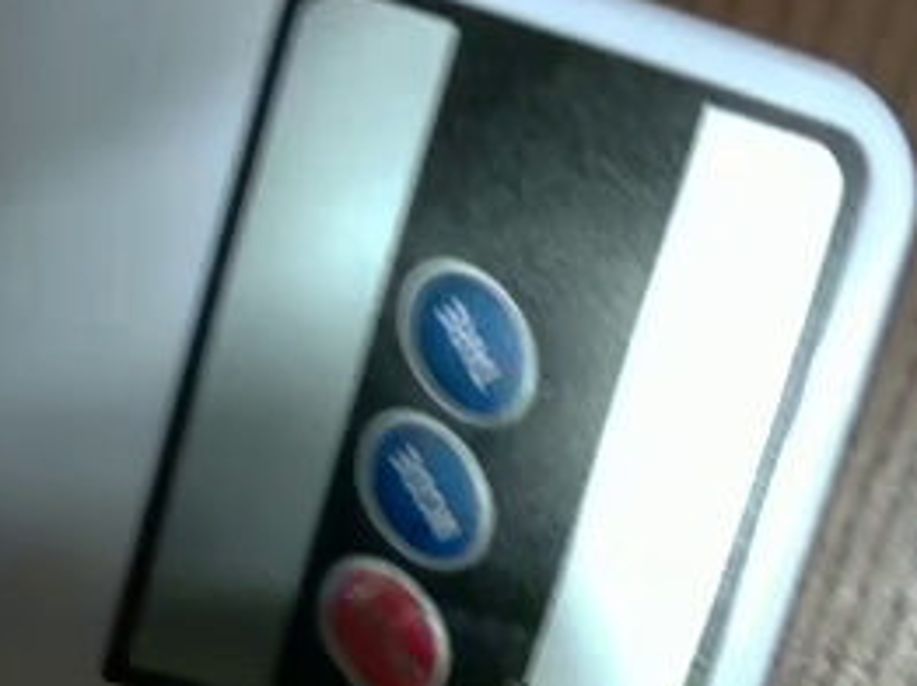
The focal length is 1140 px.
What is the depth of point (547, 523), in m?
0.109
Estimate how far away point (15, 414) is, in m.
0.102
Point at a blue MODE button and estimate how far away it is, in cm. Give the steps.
Location: (421, 488)
Endpoints: (425, 414), (425, 565)
Span in pixels = 565 - 414 = 151 px
Actual span: about 1.4 cm
Depth = focal length * actual span / span in pixels = 1140 * 1.4 / 151 = 10.6 cm
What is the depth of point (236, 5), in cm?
10.0
